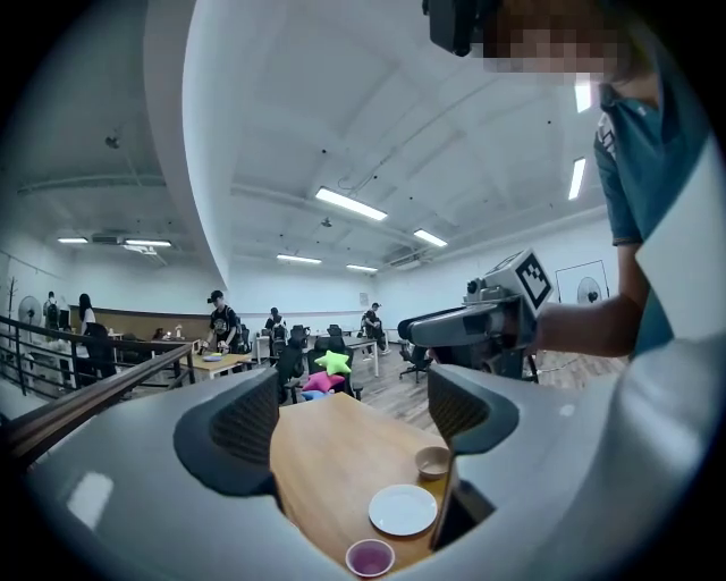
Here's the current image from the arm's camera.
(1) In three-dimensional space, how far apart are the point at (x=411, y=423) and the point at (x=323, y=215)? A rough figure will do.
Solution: 3.8 metres
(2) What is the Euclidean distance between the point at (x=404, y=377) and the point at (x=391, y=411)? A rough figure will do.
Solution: 1.3 metres
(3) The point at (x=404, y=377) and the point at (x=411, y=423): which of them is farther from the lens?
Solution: The point at (x=404, y=377)
